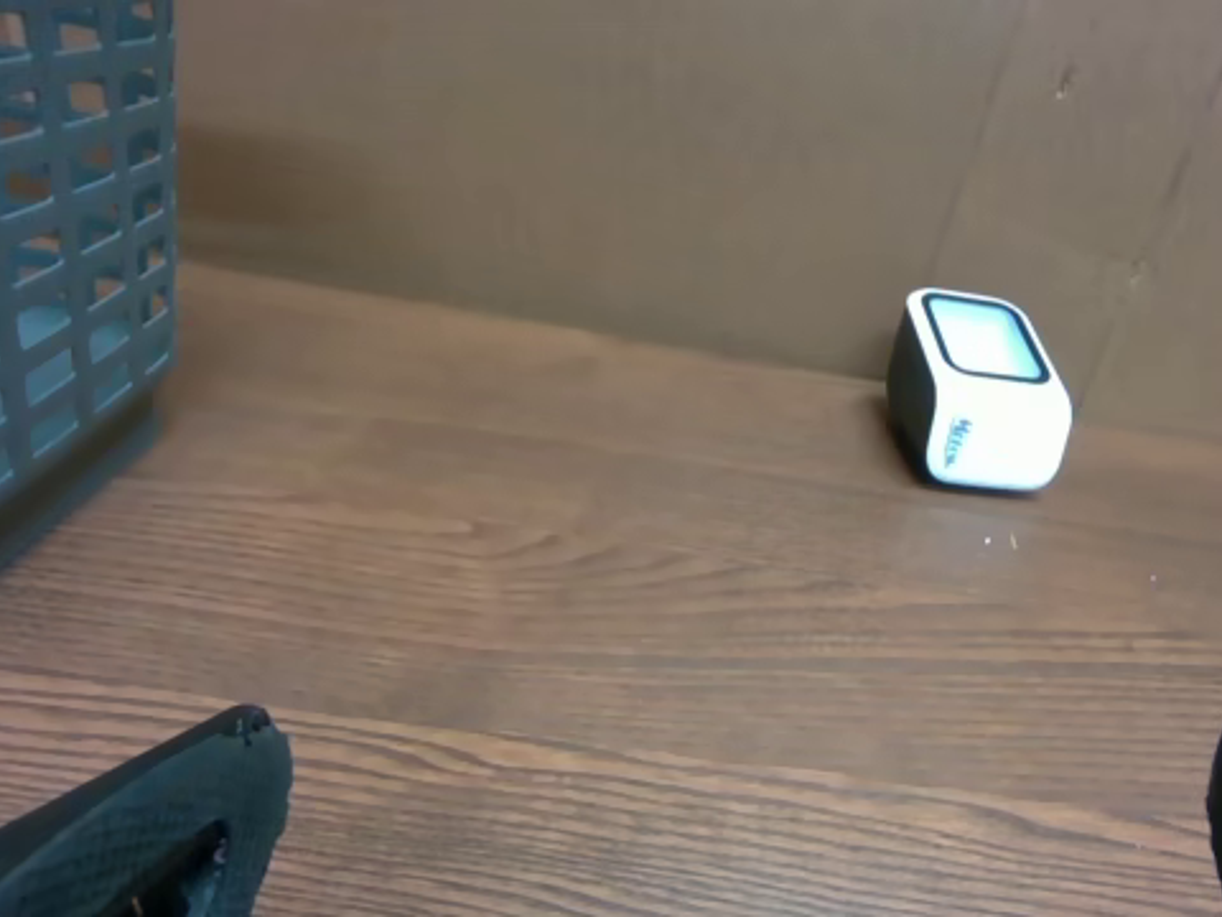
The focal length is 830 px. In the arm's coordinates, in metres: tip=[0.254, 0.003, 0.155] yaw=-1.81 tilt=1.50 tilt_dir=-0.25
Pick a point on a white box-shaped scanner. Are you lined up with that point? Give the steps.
White box-shaped scanner: pixel (981, 406)
Where the gripper would land if lowered straight down: below the picture
Offset right in the picture ~ 0.170 m
Offset up in the picture ~ 0.367 m
Picture right, in the arm's axes = (cos(yaw), sin(yaw)) = (cos(-1.81), sin(-1.81)) = (-0.237, -0.972)
Picture up, in the arm's axes = (-sin(yaw), cos(yaw)) = (0.972, -0.237)
Move = offset right * picture right + offset up * picture up = 0.170 * (-0.237, -0.972) + 0.367 * (0.972, -0.237) = (0.316, -0.252) m
Target = tip + move = (0.254, 0.003) + (0.316, -0.252) = (0.570, -0.249) m
Length of the move = sqrt(0.316**2 + (-0.252)**2) = 0.404 m
Lined up (within 0.02 m)? 0.404 >= 0.02, so no
